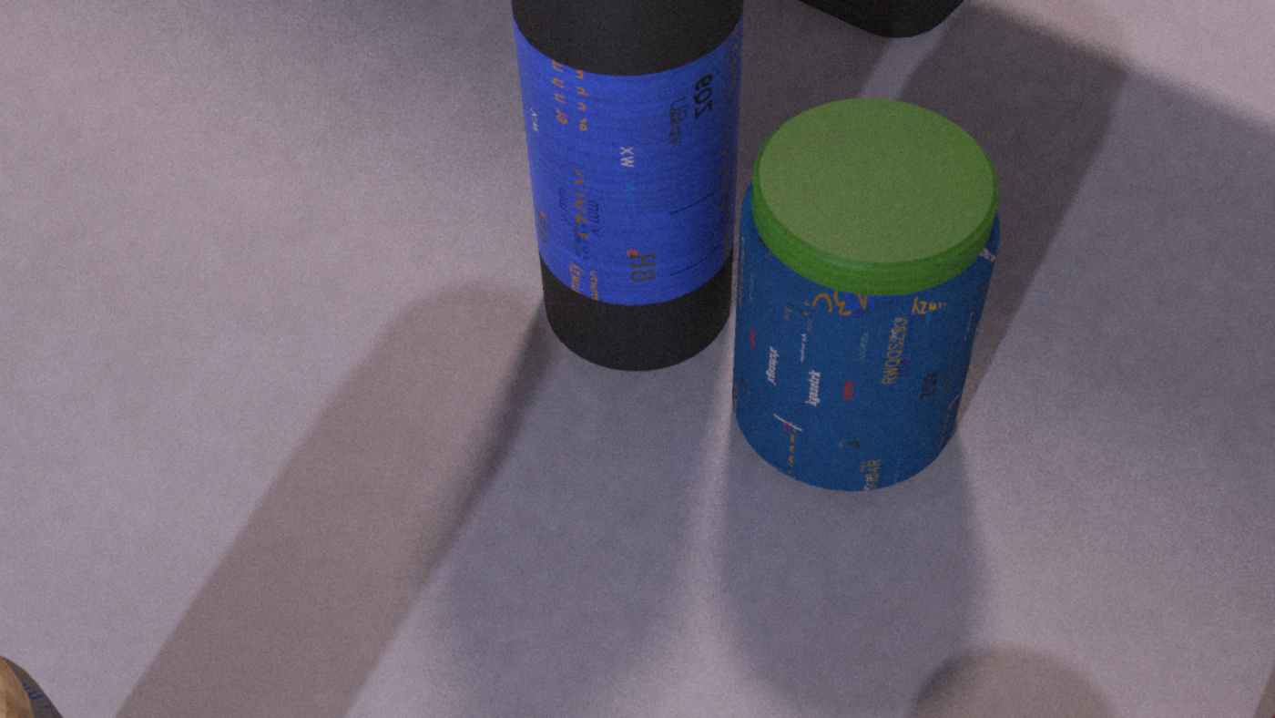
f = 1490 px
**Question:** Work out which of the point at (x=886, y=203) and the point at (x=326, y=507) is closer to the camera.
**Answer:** point at (x=886, y=203)

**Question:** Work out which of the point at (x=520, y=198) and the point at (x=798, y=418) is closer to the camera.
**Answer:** point at (x=798, y=418)

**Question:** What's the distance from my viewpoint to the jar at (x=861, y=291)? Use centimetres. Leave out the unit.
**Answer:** 45.7

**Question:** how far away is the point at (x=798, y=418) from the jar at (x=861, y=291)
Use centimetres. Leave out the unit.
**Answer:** 7.1

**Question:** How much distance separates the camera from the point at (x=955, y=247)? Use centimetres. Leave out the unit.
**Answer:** 45.3

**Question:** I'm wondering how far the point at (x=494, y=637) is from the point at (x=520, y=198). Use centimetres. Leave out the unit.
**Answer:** 21.1

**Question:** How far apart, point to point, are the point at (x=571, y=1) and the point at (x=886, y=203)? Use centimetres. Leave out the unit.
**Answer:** 11.6

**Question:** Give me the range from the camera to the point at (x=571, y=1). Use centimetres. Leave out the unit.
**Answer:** 44.6

